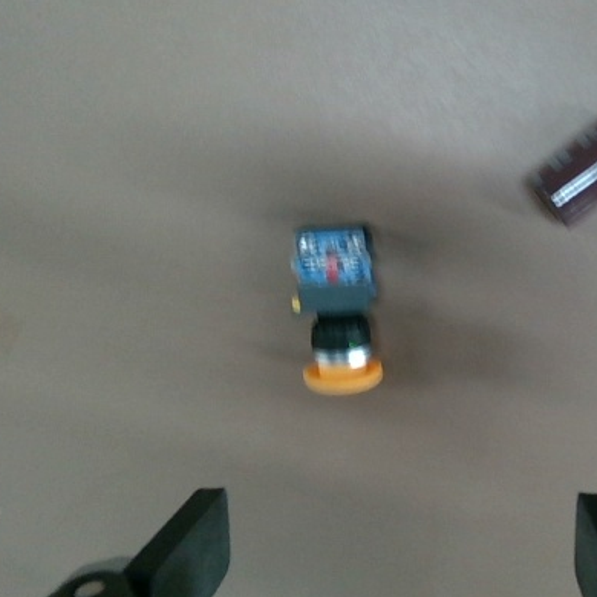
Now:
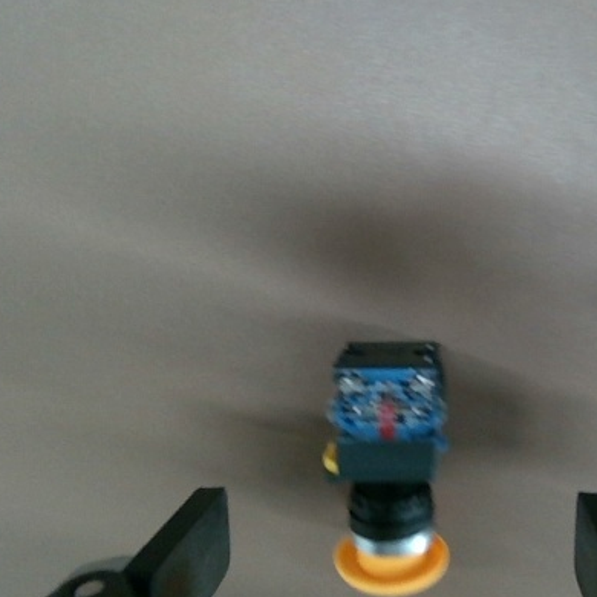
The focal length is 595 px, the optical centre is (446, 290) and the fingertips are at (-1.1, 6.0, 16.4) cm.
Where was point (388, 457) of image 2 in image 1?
[334, 296]
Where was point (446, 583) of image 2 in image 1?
[387, 400]
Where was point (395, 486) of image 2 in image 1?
[341, 317]
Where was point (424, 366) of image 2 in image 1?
[355, 229]
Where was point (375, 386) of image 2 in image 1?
[322, 245]
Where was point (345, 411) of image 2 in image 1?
[303, 264]
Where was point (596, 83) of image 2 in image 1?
[466, 33]
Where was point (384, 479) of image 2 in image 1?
[333, 312]
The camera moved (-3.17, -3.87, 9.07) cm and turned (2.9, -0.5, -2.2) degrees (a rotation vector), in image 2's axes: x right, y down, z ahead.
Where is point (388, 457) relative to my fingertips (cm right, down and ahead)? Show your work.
Match in image 1: (334, 296)
Lens distortion: small
Without the rotation = (334, 296) rotated by (-2.9, 0.5, 2.2) degrees = (338, 322)
Disparity in y = 322 - 457 = -135 px
Pixels from centre = 322 - 290 = 32 px
Depth = (focal length * move down - pixels from centre * move ahead) / disparity = (595 * (-3.87) - 32 * 9.07) / (-135) = (-2302.65 - 290.24) / (-135) = -2592.89 / (-135) = 19.2 cm
Right of the camera = (x - centre x) * depth / focal length = (388 - 446) * 19.2 / 595 = -1.9 cm
Down from the camera = (y - centre y) * depth / focal length = (457 - 290) * 19.2 / 595 = 5.4 cm
From the fingertips = (right, down, depth) - fingertips = (-1.9, 5.4, 19.2) - (-1.1, 6.0, 16.4) = (-0.8, -0.6, 2.8) cm
If I closed now, would that point be between the fingertips? no
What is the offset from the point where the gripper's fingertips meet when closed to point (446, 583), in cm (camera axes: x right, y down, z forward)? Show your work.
Match in image 1: (387, 400)
Lens distortion: small
Without the rotation = (387, 400) rotated by (-2.9, 0.5, 2.2) degrees = (387, 429)
Disparity in y = 429 - 583 = -154 px
Pixels from centre = 429 - 290 = 139 px
Depth = (focal length * move down - pixels from centre * move ahead) / disparity = (595 * (-3.87) - 139 * 9.07) / (-154) = (-2302.65 - 1260.73) / (-154) = -3563.38 / (-154) = 23.1 cm
Right of the camera = (x - centre x) * depth / focal length = (446 - 446) * 23.1 / 595 = 0.0 cm
Down from the camera = (y - centre y) * depth / focal length = (583 - 290) * 23.1 / 595 = 11.4 cm
From the fingertips = (right, down, depth) - fingertips = (0.0, 11.4, 23.1) - (-1.1, 6.0, 16.4) = (1.1, 5.4, 6.7) cm
If I closed now, would that point be between the fingertips? no
